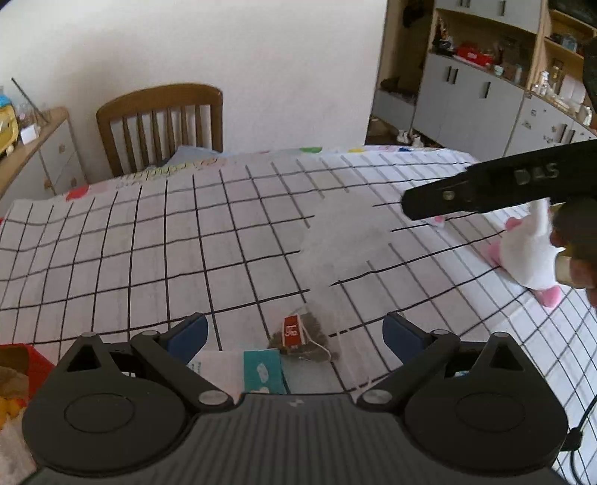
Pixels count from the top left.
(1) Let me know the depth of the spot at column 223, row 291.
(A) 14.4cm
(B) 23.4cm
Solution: (B)
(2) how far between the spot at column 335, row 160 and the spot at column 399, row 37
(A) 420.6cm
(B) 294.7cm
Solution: (B)
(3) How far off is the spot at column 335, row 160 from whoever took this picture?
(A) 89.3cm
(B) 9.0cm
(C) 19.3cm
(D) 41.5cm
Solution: (D)
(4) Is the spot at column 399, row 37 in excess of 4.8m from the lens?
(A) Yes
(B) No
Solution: (B)
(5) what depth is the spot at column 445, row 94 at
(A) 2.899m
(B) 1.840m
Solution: (B)
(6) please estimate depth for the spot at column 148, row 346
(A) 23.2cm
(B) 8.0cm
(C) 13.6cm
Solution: (B)
